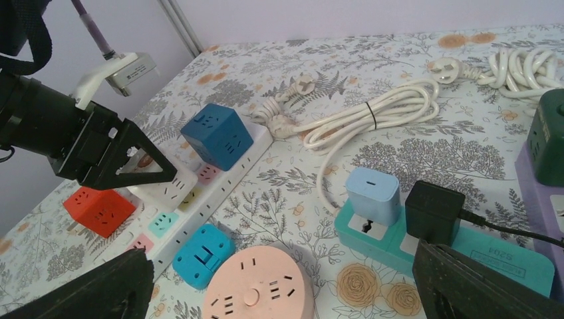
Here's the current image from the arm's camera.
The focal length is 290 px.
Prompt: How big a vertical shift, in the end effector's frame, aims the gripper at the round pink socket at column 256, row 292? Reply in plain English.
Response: About 5.7 inches down.

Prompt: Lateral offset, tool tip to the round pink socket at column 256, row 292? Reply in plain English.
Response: 1.1 inches to the left to line up with the round pink socket at column 256, row 292.

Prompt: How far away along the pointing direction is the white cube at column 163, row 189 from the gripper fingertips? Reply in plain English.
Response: The white cube at column 163, row 189: 7.6 inches.

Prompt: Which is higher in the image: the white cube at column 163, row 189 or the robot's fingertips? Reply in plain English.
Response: In the image, the white cube at column 163, row 189 appears higher than the robot's fingertips.

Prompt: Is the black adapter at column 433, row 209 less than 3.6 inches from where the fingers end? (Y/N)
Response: N

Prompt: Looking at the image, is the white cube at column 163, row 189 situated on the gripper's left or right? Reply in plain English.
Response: left

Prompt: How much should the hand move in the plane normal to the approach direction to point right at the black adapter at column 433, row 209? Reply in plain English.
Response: The alignment correction needed for the black adapter at column 433, row 209 in the tool frame is 4.0 inches to the right and 1.8 inches down.

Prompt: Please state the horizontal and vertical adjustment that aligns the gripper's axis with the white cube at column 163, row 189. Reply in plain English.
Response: The in-plane displacement from the gripper axis to the white cube at column 163, row 189 amounts to 5.4 inches to the left and 3.5 inches down.

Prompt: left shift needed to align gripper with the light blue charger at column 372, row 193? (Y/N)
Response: N

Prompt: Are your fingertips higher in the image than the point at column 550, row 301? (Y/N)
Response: Y.

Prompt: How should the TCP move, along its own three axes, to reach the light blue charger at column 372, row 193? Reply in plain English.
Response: In the gripper's own frame, the offset from the fingertips to the light blue charger at column 372, row 193 is 2.7 inches to the right, 2.1 inches down and 5.2 inches forward.

